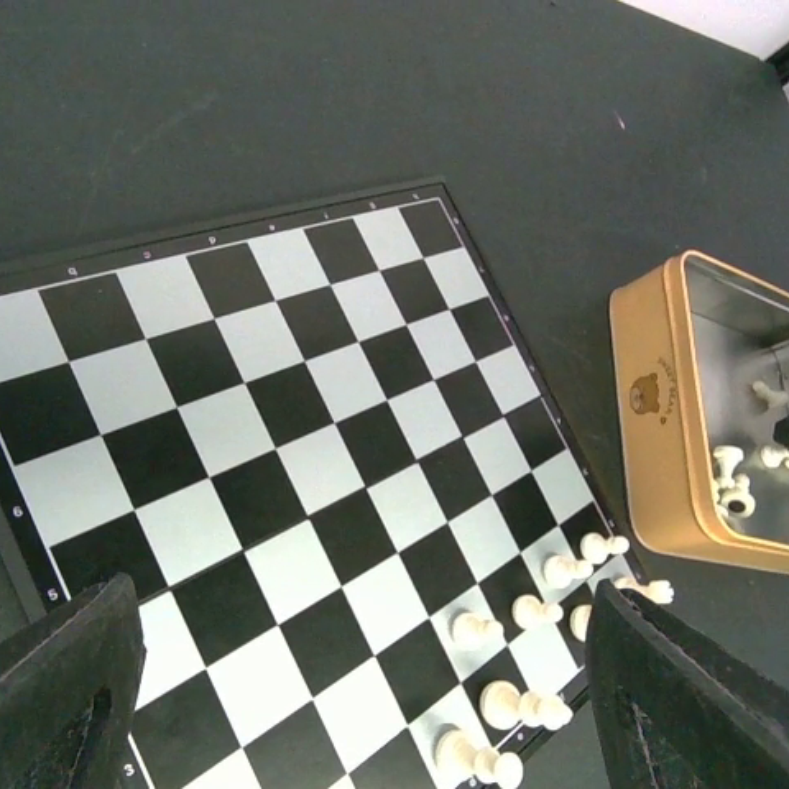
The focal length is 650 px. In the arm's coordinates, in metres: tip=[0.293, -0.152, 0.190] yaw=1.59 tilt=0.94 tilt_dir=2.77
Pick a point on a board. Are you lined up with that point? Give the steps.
Board: at (285, 418)
Going straight down, the gripper lands at: (152, 644)
Gap right in the picture ≈ 0.044 m
Gap up in the picture ≈ 0.094 m
Picture right, in the arm's axes = (cos(yaw), sin(yaw)) = (cos(1.59), sin(1.59)) = (-0.019, 1.000)
Picture up, in the arm's axes = (-sin(yaw), cos(yaw)) = (-1.000, -0.019)
Move = gap right · picture right + gap up · picture up = 0.044 · (-0.019, 1.000) + 0.094 · (-1.000, -0.019) = (-0.095, 0.042) m
New position = tip + move = (0.293, -0.152) + (-0.095, 0.042) = (0.198, -0.110) m
Length of the move = √((-0.095)² + 0.042²) = 0.104 m
Lined up (within 0.02 m)? 0.104 ≥ 0.02, so no
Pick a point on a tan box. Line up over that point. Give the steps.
Tan box: at (691, 346)
Going straight down, the gripper lands at: (152, 644)
Gap right in the picture ≈ 0.272 m
Gap up in the picture ≈ 0.168 m
Picture right, in the arm's axes = (cos(yaw), sin(yaw)) = (cos(1.59), sin(1.59)) = (-0.019, 1.000)
Picture up, in the arm's axes = (-sin(yaw), cos(yaw)) = (-1.000, -0.019)
Move = gap right · picture right + gap up · picture up = 0.272 · (-0.019, 1.000) + 0.168 · (-1.000, -0.019) = (-0.173, 0.269) m
New position = tip + move = (0.293, -0.152) + (-0.173, 0.269) = (0.120, 0.117) m
Length of the move = √((-0.173)² + 0.269²) = 0.320 m
Already lined up (within 0.02 m)? 0.320 ≥ 0.02, so no
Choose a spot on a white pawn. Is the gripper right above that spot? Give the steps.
White pawn: at (530, 612)
Going straight down, the gripper lands at: (152, 644)
Gap right in the picture ≈ 0.167 m
Gap up in the picture ≈ 0.019 m
Picture right, in the arm's axes = (cos(yaw), sin(yaw)) = (cos(1.59), sin(1.59)) = (-0.019, 1.000)
Picture up, in the arm's axes = (-sin(yaw), cos(yaw)) = (-1.000, -0.019)
Move = gap right · picture right + gap up · picture up = 0.167 · (-0.019, 1.000) + 0.019 · (-1.000, -0.019) = (-0.022, 0.167) m
New position = tip + move = (0.293, -0.152) + (-0.022, 0.167) = (0.271, 0.015) m
Length of the move = √((-0.022)² + 0.167²) = 0.168 m
Lined up (within 0.02 m)? 0.168 ≥ 0.02, so no
